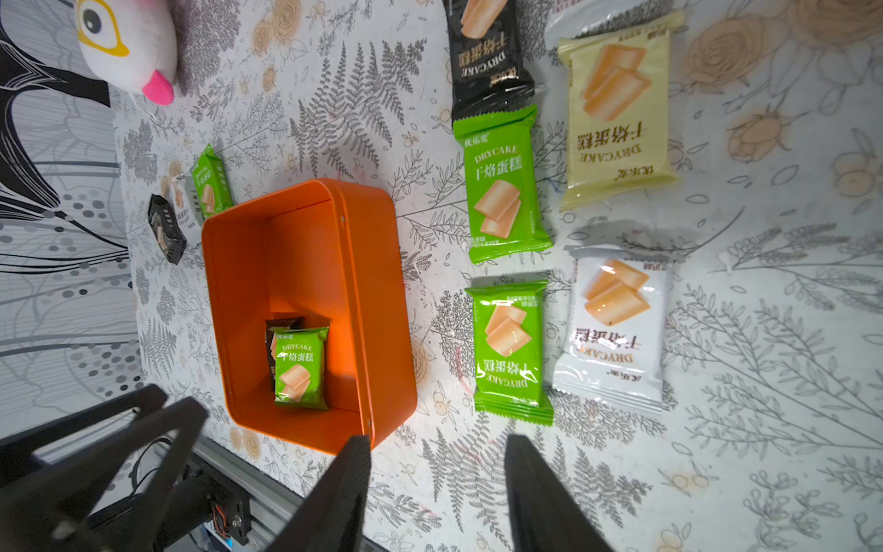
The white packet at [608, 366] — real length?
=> around 7.9 cm
